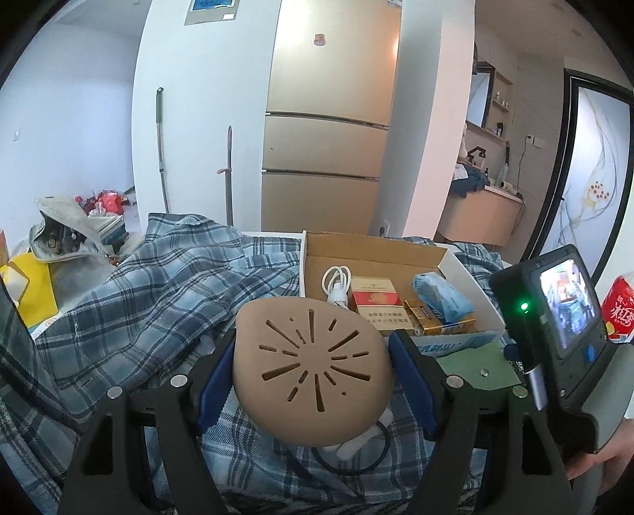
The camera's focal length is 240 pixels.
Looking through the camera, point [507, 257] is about 63.8 inches away.
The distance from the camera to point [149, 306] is 8.3 inches.
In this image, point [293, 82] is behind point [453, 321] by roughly 20.0 inches.
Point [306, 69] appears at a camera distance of 28.3 inches.
